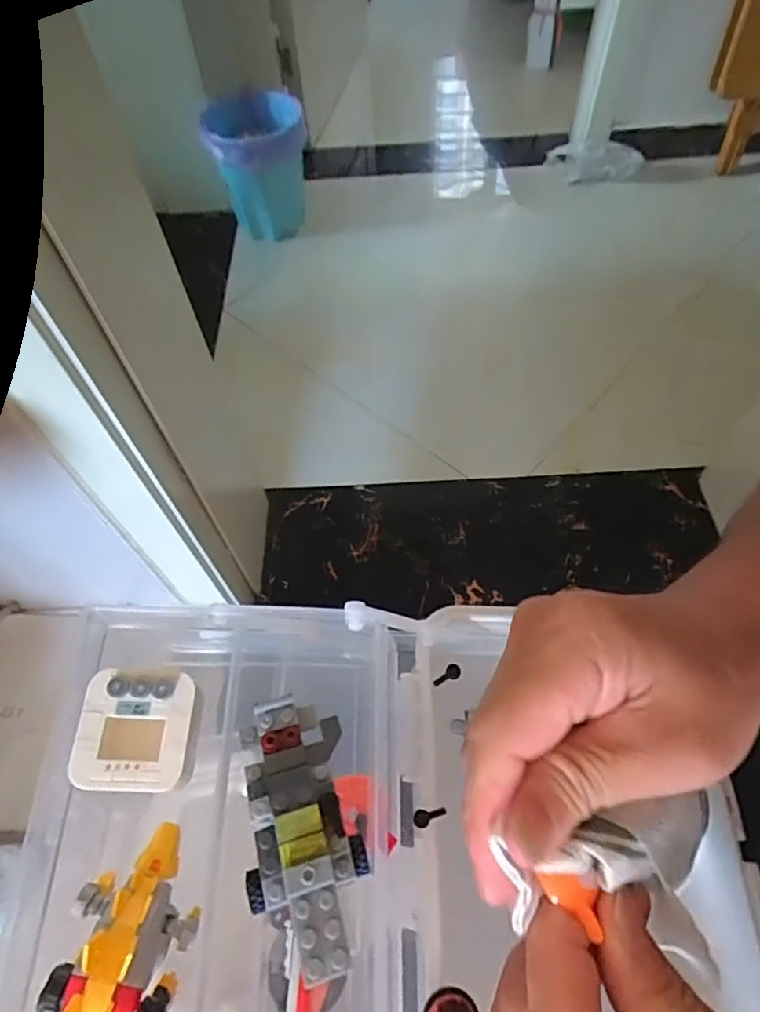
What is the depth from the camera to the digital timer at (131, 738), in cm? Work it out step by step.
Edges: (76, 730), (191, 730)
Physical size across the line of sight ≈ 4.2 cm
Size in pixels = 191 - 76 = 115 px
Focal length ≈ 580 px
Depth = focal length * physical size / size in pixels = 580 * 4.2 / 115 = 21.2 cm
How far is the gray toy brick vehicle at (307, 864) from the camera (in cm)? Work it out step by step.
Edges: (306, 709), (306, 993)
Physical size across the line of sight ≈ 10.3 cm
Size in pixels = 993 - 709 = 284 px
Depth = focal length * physical size / size in pixels = 580 * 10.3 / 284 = 21.0 cm
